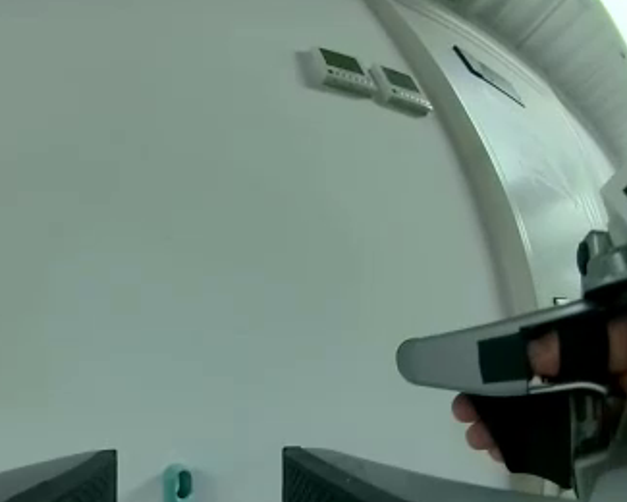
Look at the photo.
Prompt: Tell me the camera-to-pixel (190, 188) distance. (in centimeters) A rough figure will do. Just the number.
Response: 26

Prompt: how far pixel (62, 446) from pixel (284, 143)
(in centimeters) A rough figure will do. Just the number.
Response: 37

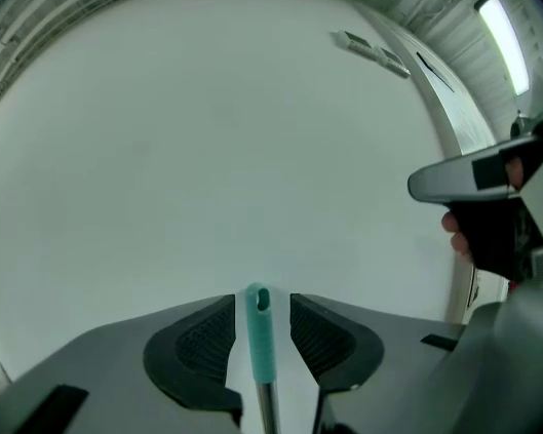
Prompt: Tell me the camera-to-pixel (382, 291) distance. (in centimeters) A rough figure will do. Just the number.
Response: 17

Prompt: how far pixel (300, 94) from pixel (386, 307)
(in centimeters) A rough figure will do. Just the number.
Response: 32

